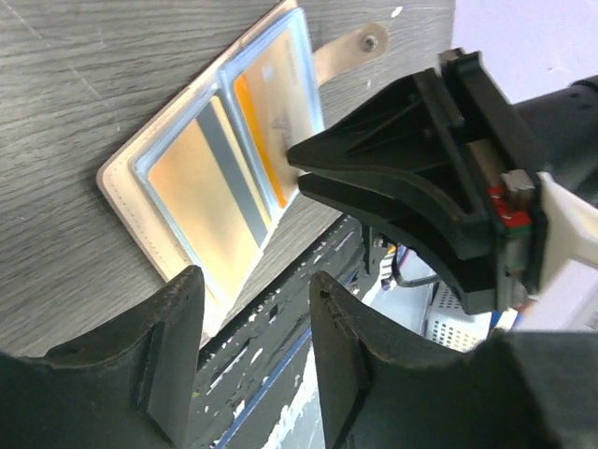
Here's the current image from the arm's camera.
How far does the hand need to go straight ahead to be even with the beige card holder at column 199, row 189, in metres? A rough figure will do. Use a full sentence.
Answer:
To be level with the beige card holder at column 199, row 189, the gripper must still advance 0.04 m.
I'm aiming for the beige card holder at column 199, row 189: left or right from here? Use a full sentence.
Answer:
To center on the beige card holder at column 199, row 189, the arm must translate left.
